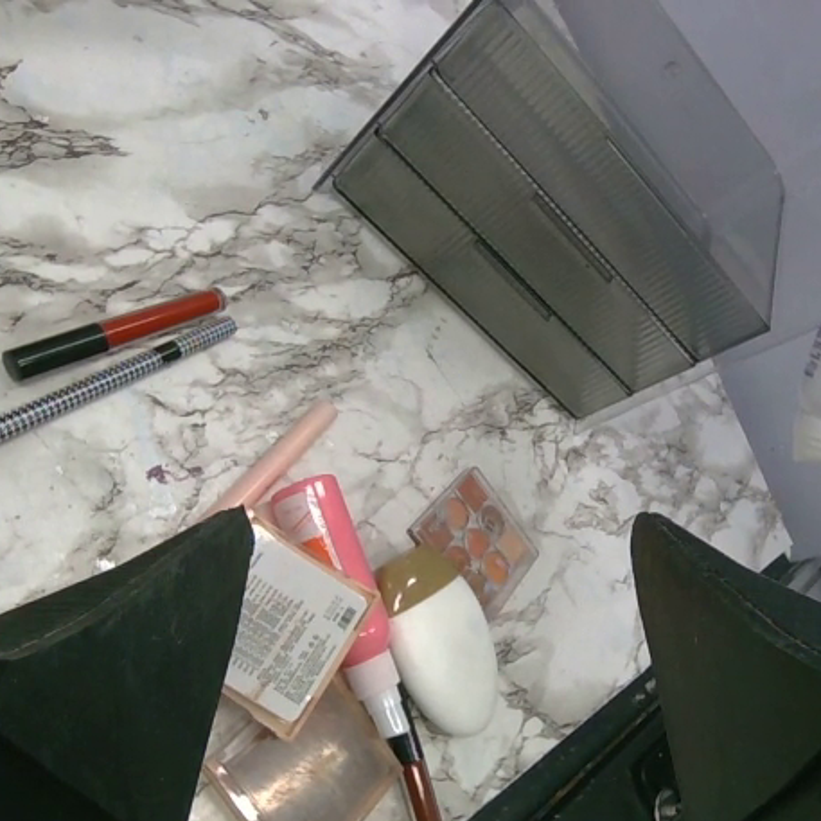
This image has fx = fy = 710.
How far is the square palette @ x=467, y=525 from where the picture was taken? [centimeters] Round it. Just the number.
41
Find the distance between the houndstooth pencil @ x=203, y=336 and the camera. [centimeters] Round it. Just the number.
34
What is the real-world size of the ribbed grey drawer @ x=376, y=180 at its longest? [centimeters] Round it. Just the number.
24
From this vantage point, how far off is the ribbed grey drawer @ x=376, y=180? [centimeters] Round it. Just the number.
42
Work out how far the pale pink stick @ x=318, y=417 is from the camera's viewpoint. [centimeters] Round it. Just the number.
37
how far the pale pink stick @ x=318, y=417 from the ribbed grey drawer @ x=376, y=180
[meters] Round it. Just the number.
0.16
